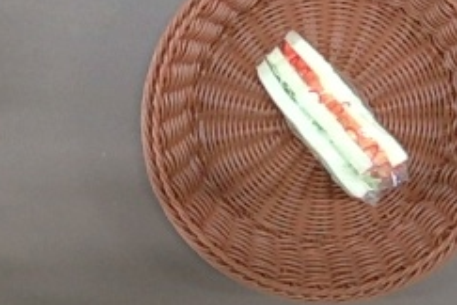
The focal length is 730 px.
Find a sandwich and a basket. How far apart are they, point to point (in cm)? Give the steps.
Sandwich: at (330, 117), depth: about 53.3 cm
Basket: at (215, 209), depth: about 61.8 cm
Gap across the image: about 11.7 cm
Depth gap = 61.8 - 53.3 = 8.5 cm
Distance = sqrt(gap across the image^2 + depth gap^2) = sqrt(11.7^2 + 8.5^2) = 14.5 cm
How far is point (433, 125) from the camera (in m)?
0.613
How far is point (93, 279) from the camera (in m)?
0.648
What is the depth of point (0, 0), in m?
0.615
